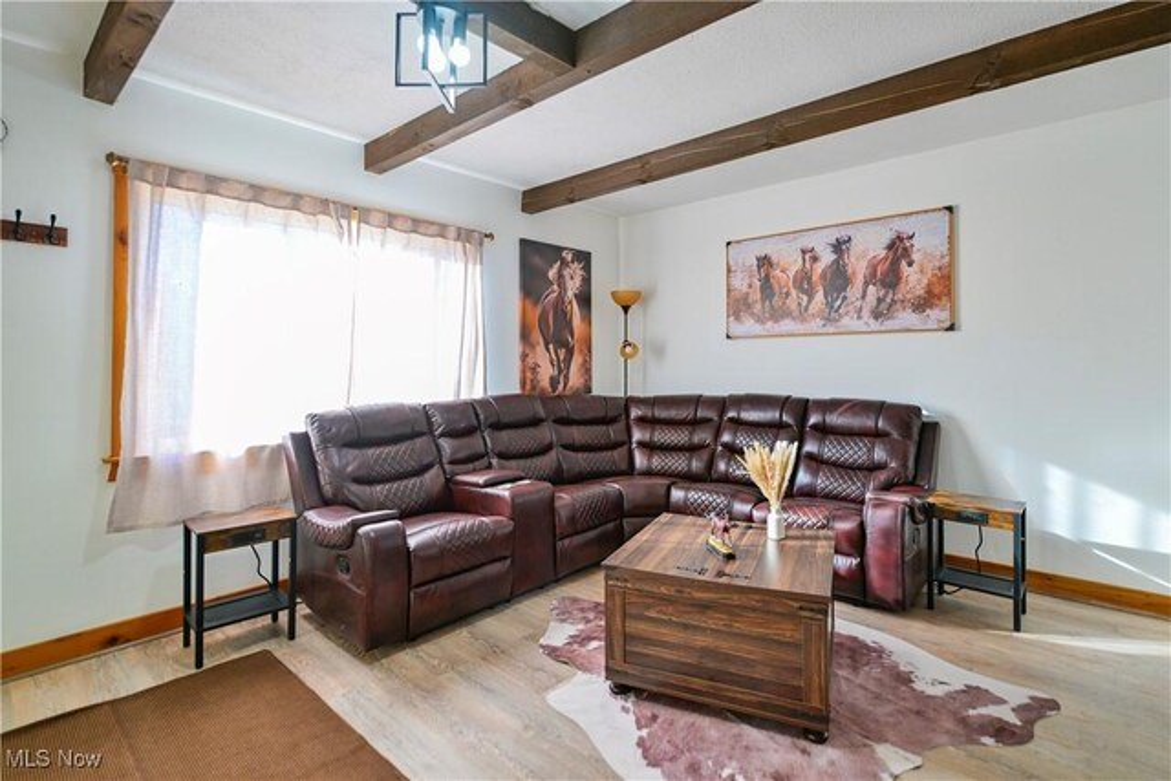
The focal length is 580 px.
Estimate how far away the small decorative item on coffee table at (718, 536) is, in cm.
242.8
